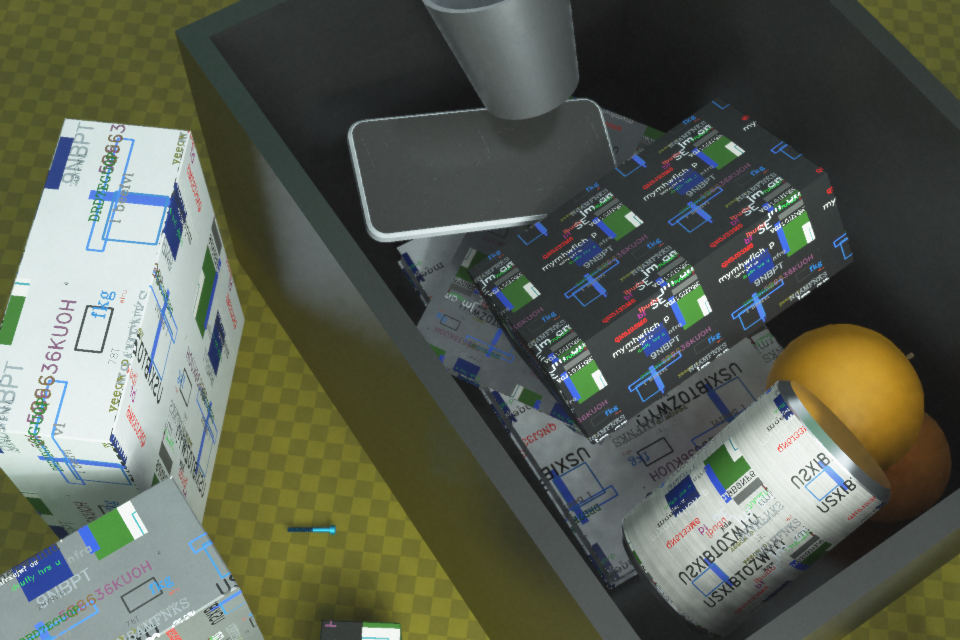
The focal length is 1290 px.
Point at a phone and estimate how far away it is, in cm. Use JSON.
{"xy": [474, 168], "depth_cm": 69.1}
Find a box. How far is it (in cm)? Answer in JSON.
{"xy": [664, 265], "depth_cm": 61.9}
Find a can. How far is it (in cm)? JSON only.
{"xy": [753, 510], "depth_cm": 58.0}
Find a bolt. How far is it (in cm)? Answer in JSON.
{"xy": [314, 529], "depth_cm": 74.3}
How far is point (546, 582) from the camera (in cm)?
53.5
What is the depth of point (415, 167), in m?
0.68
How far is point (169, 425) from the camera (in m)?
0.65
